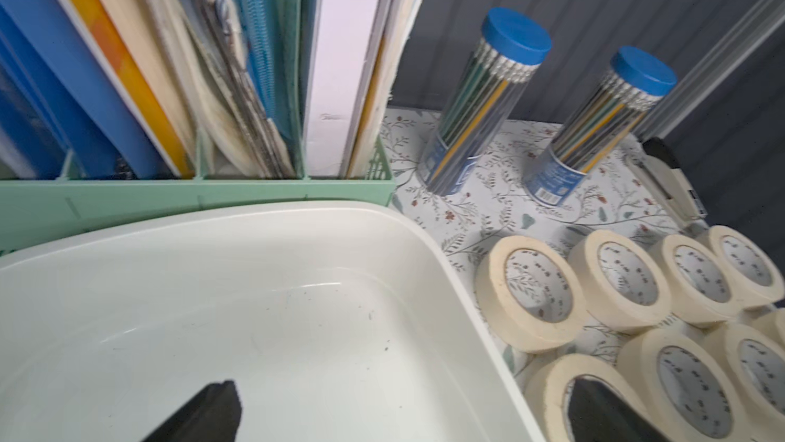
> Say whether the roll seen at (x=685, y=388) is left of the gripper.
Nope.
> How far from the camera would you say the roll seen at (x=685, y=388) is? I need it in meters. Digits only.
0.380
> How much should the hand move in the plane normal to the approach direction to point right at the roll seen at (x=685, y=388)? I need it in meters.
0.308 to the right; 0.254 down
